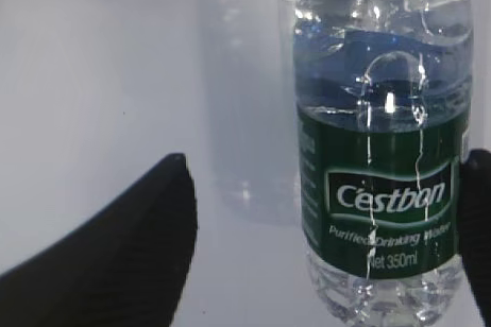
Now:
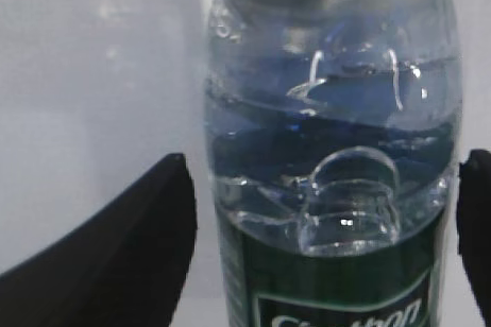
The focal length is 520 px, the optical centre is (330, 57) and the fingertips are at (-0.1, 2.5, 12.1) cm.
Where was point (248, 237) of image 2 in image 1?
[323, 124]
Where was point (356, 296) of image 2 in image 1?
[396, 167]
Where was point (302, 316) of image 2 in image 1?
[358, 184]
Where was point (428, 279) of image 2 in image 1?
[450, 169]
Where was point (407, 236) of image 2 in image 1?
[433, 124]
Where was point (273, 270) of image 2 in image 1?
[339, 148]
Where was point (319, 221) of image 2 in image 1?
[371, 106]
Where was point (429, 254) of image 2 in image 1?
[450, 148]
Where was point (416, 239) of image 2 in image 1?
[440, 131]
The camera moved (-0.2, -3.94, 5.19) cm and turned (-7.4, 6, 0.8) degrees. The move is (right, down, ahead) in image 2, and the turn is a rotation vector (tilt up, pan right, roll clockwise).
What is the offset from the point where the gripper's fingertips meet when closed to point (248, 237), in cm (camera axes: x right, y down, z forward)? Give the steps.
Same point in image 1: (323, 124)
Lens distortion: small
Without the rotation = (323, 124) rotated by (7.4, -6, -0.8) degrees = (269, 57)
Parallax in y = 57 - 237 = -180 px
Pixels from centre = 57 - 57 = 0 px
Depth = (focal length * move down - pixels from centre * move ahead) / parallax = (520 * (-3.94) - 0 * 5.19) / (-180) = (-2048.8 - 0) / (-180) = -2048.8 / (-180) = 11.4 cm
Right of the camera = (x - centre x) * depth / focal length = (248 - 330) * 11.4 / 520 = -1.8 cm
Down from the camera = (y - centre y) * depth / focal length = (237 - 57) * 11.4 / 520 = 3.9 cm
From the fingertips = (right, down, depth) - fingertips = (-1.8, 3.9, 11.4) - (-0.1, 2.5, 12.1) = (-1.7, 1.4, -0.7) cm
Would the fingertips close on that exact spot? yes
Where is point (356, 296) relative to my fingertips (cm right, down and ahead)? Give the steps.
Same point in image 1: (396, 167)
Lens distortion: small
Without the rotation = (396, 167) rotated by (7.4, -6, -0.8) degrees = (341, 97)
Parallax in y = 97 - 296 = -199 px
Pixels from centre = 97 - 57 = 40 px
Depth = (focal length * move down - pixels from centre * move ahead) / parallax = (520 * (-3.94) - 40 * 5.19) / (-199) = (-2048.8 - 207.6) / (-199) = -2256.4 / (-199) = 11.3 cm
Right of the camera = (x - centre x) * depth / focal length = (356 - 330) * 11.3 / 520 = 0.6 cm
Down from the camera = (y - centre y) * depth / focal length = (296 - 57) * 11.3 / 520 = 5.2 cm
From the fingertips = (right, down, depth) - fingertips = (0.6, 5.2, 11.3) - (-0.1, 2.5, 12.1) = (0.7, 2.7, -0.8) cm
Would the fingertips close on that exact spot? no
